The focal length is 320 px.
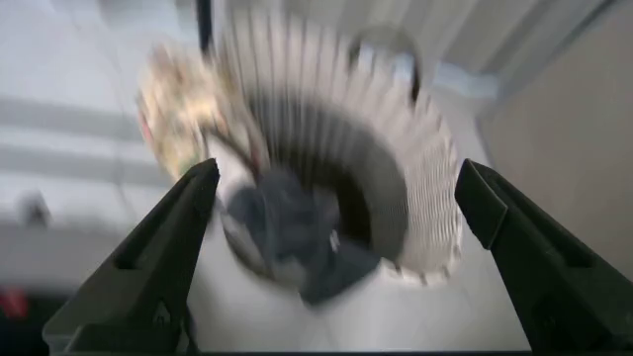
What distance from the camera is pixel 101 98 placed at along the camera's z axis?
95.3cm

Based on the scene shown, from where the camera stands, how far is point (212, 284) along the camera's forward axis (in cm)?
74.3

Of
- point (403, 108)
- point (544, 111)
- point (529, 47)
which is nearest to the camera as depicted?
point (403, 108)

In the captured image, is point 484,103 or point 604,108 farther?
point 484,103

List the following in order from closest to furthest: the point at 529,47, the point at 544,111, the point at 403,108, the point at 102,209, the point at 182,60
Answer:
the point at 182,60 < the point at 403,108 < the point at 102,209 < the point at 544,111 < the point at 529,47

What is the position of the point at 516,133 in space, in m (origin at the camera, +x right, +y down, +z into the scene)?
(0.695, -0.140, 1.060)

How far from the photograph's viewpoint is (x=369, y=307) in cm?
78.6

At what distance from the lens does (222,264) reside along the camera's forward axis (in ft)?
2.525

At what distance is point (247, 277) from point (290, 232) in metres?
0.485

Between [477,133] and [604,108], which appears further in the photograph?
[477,133]

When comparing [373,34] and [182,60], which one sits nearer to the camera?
[182,60]

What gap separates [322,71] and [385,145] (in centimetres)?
18.7

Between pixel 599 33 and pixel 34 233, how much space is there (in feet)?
5.038

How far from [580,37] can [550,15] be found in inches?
8.90

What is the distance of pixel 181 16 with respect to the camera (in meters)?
1.117

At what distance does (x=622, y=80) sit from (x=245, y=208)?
1.019 metres

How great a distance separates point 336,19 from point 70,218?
38.79 inches

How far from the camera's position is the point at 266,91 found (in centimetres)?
67.8

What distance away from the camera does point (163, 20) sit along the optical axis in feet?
3.735

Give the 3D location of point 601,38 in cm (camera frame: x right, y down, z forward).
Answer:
(80.3, -37.8, 86.1)

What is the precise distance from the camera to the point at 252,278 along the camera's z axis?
2.501 feet

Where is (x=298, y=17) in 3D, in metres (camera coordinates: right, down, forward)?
(-0.044, -0.548, 1.100)

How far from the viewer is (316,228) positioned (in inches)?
14.08
